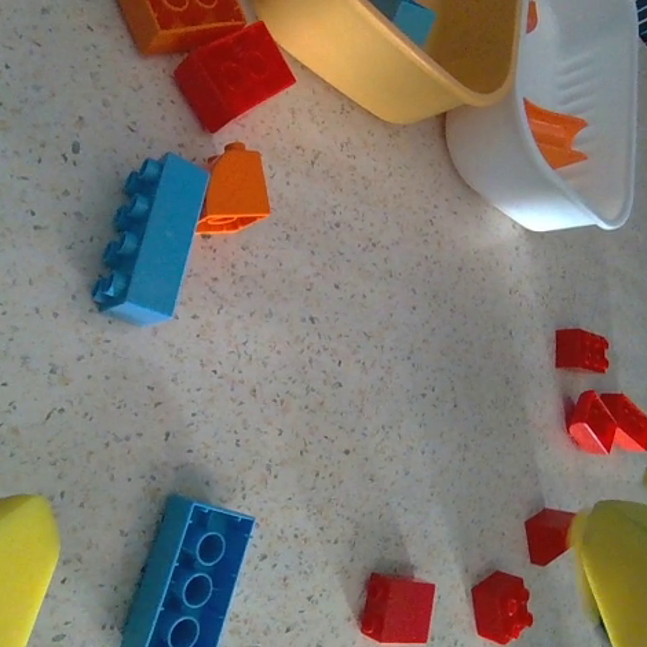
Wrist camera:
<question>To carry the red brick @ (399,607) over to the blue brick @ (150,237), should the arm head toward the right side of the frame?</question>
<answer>no</answer>
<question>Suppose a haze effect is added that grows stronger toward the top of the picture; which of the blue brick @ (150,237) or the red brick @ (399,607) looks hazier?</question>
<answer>the blue brick</answer>
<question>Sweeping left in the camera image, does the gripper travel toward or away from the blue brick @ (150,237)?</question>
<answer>toward</answer>
